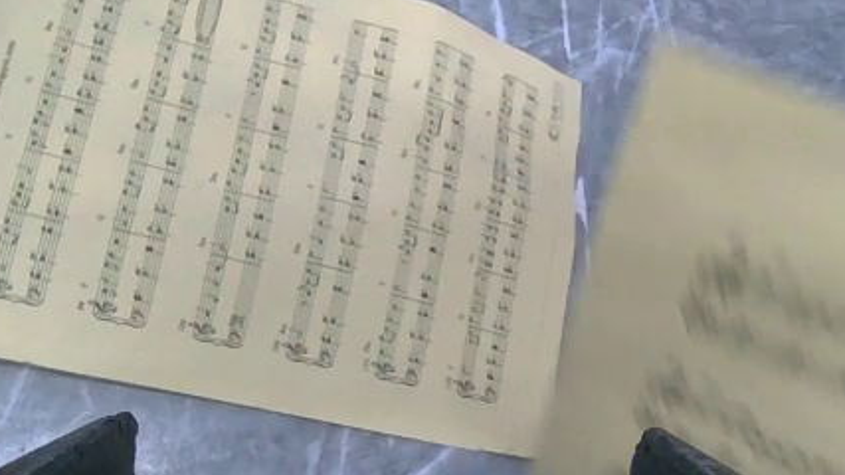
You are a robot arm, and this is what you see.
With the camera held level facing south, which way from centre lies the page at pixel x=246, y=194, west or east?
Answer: East
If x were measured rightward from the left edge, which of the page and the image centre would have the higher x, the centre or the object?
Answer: The centre
